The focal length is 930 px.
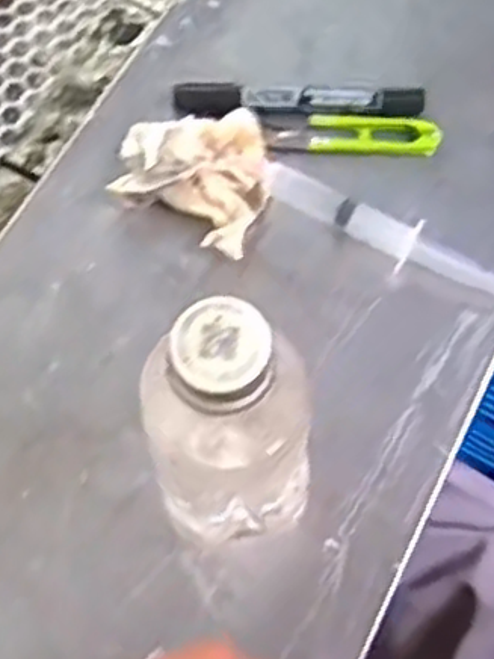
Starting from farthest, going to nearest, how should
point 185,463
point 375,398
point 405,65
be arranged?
point 405,65 > point 375,398 > point 185,463

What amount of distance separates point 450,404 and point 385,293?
0.210ft

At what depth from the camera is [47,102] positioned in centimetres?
52.9

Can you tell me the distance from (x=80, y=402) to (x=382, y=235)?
166 mm

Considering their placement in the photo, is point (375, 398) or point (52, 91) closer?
point (375, 398)

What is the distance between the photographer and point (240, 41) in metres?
0.51

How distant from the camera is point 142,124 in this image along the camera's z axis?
48.2 centimetres

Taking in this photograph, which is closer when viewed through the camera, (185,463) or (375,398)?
(185,463)

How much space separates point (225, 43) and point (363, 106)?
3.43 inches

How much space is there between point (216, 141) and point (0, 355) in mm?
149

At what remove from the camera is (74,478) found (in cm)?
43.1

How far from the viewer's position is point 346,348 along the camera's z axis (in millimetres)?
454

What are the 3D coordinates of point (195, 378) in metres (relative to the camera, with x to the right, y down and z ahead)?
(-0.014, 0.013, 0.263)

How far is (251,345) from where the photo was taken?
0.27 m

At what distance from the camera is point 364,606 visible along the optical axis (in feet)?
1.33

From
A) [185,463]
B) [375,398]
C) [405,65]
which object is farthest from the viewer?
[405,65]

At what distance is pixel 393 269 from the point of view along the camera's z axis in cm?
46.3

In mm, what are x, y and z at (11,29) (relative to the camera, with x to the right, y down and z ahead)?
(-141, -179, 544)

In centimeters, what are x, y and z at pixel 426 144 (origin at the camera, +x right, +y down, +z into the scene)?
(9.4, -9.7, 48.0)

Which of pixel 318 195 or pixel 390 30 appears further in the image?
pixel 390 30

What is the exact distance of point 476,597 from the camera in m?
0.53

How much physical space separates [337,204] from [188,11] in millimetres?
151

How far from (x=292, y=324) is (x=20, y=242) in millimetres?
139
